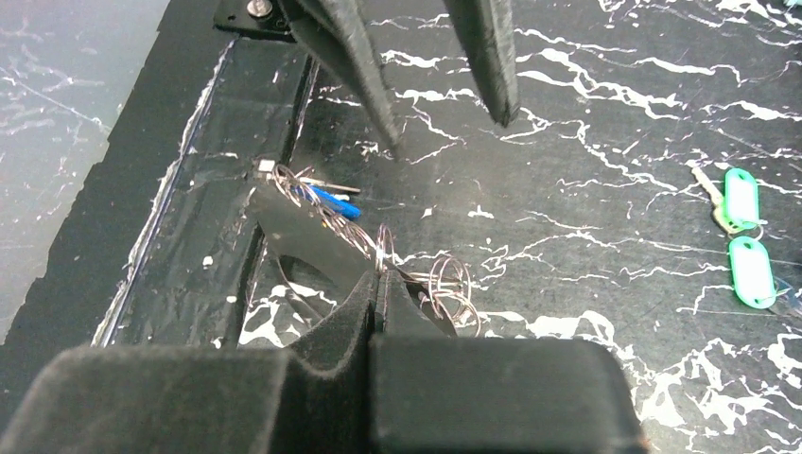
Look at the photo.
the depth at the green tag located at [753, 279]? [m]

0.254 metres

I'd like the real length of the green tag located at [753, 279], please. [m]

0.049 metres

